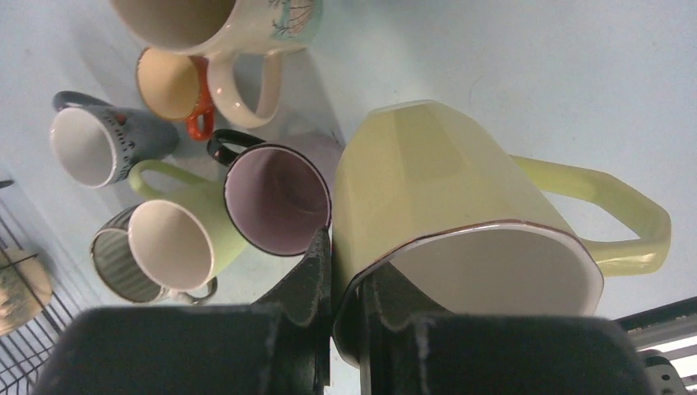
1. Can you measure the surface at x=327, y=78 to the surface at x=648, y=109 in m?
Approximately 0.254m.
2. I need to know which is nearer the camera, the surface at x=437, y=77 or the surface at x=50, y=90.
The surface at x=437, y=77.
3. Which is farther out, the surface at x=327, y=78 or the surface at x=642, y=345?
The surface at x=327, y=78.
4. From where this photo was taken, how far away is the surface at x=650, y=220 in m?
Approximately 0.128m.
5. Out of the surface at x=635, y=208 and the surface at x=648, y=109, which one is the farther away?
The surface at x=648, y=109.
